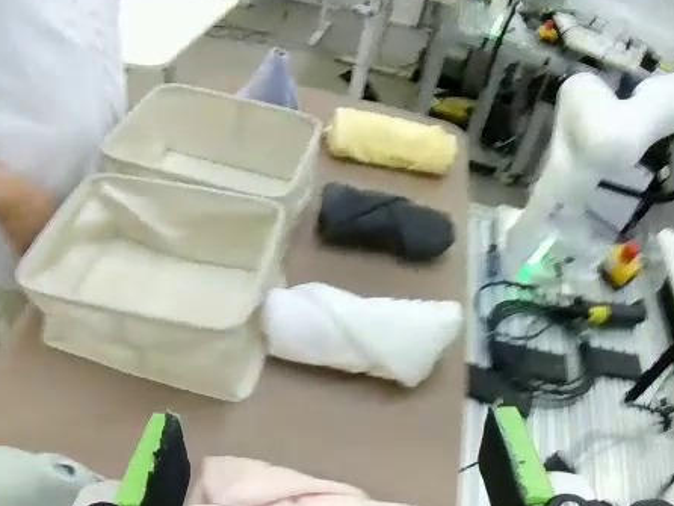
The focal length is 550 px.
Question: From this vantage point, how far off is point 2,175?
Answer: I'd say 24 inches.

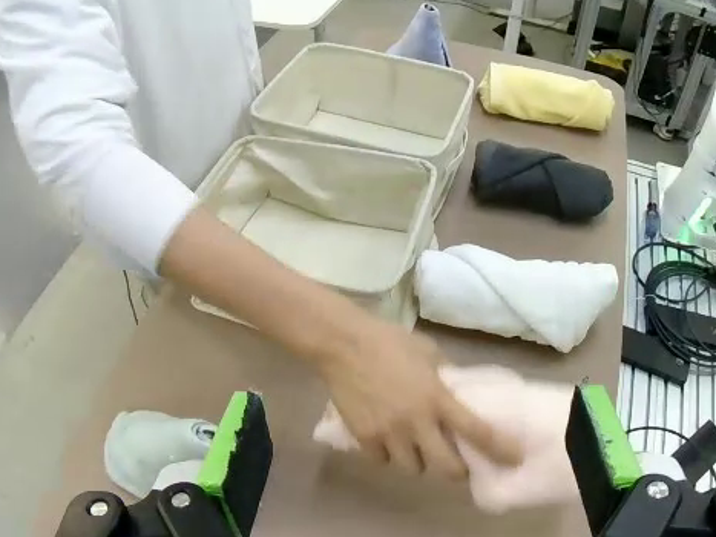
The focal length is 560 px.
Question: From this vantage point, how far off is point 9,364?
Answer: I'd say 64 inches.

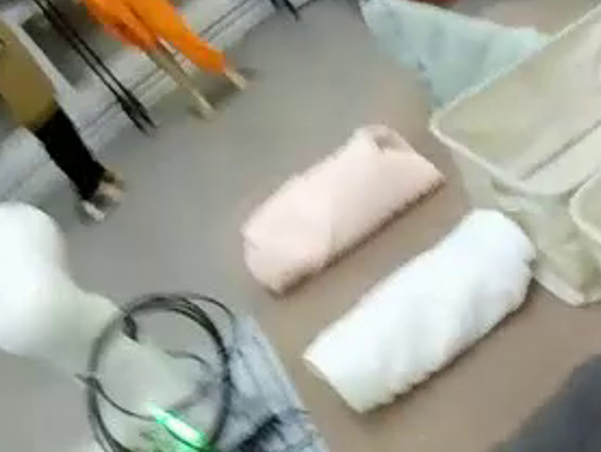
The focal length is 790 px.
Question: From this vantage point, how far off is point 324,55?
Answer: I'd say 146 inches.

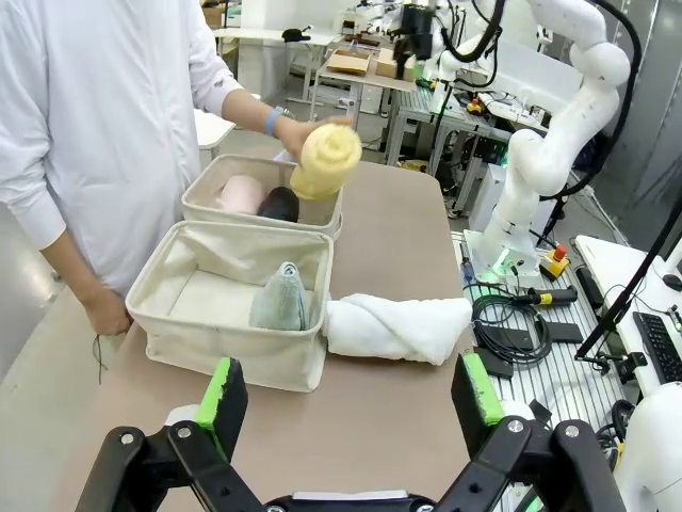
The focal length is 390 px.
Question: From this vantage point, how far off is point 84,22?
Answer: I'd say 16 inches.

